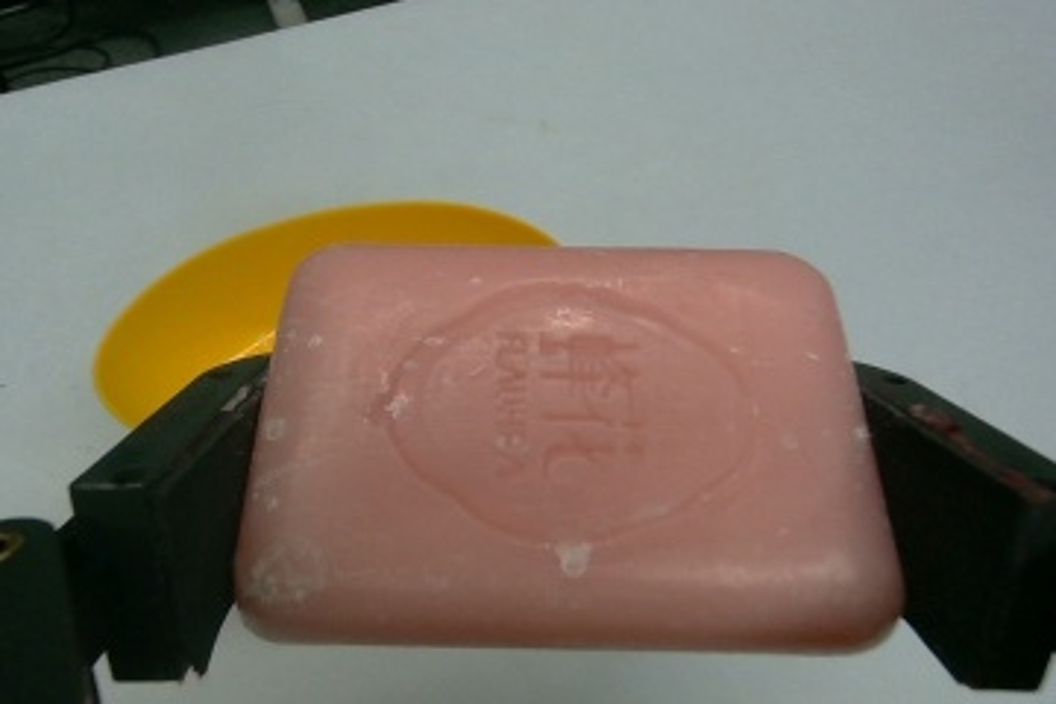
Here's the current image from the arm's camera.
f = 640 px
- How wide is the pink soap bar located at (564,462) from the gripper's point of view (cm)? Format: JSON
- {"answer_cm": 4.8}
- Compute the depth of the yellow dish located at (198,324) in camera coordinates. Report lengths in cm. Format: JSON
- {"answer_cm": 18.3}
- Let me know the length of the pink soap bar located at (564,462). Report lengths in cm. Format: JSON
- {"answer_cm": 7.3}
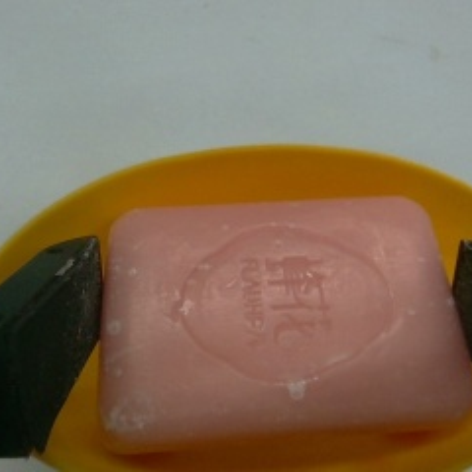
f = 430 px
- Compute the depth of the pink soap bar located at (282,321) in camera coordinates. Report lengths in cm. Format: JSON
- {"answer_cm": 7.5}
